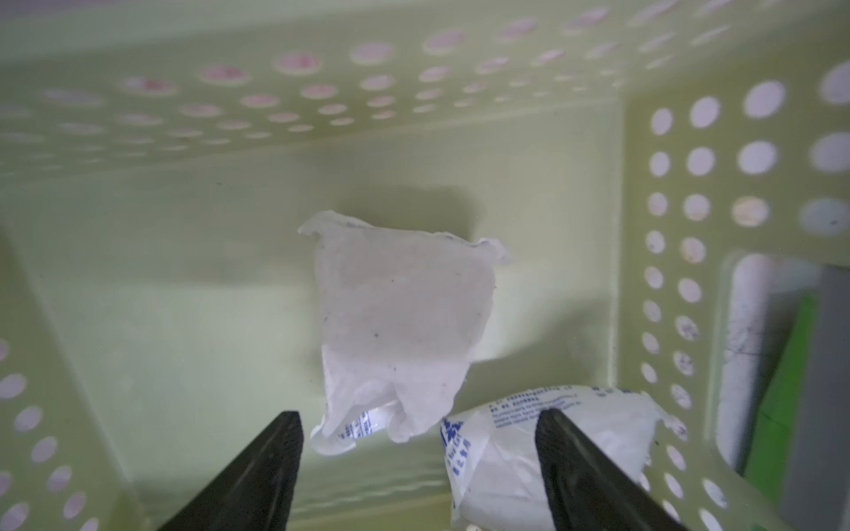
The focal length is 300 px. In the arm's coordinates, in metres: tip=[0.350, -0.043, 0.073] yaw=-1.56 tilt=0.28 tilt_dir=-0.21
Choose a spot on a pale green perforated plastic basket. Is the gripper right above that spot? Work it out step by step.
Pale green perforated plastic basket: at (633, 137)
Where the gripper would land: (416, 384)
Offset right in the picture: about 0.097 m
Offset up in the picture: about 0.091 m
Picture right, in the arm's axes = (cos(yaw), sin(yaw)) = (cos(-1.56), sin(-1.56)) = (0.011, -1.000)
Picture up, in the arm's axes = (-sin(yaw), cos(yaw)) = (1.000, 0.011)
Move = offset right * picture right + offset up * picture up = 0.097 * (0.011, -1.000) + 0.091 * (1.000, 0.011) = (0.092, -0.096) m
Target = tip + move = (0.350, -0.043) + (0.092, -0.096) = (0.442, -0.139) m
Length of the move = sqrt(0.092^2 + (-0.096)^2) = 0.133 m
Lined up (within 0.02 m)? 0.133 >= 0.02, so no
